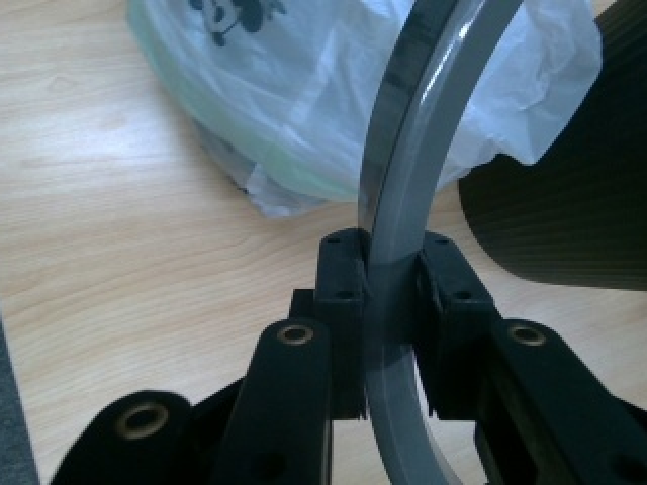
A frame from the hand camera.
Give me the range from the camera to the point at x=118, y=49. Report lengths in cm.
About 36.3cm.
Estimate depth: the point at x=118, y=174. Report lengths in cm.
Roughly 35.4cm from the viewpoint.
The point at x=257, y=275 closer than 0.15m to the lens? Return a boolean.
false
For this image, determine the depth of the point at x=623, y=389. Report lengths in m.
The camera is 0.436m from the point at x=623, y=389.
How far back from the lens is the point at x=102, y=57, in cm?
Roughly 36.0cm.
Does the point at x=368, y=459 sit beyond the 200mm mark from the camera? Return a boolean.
true
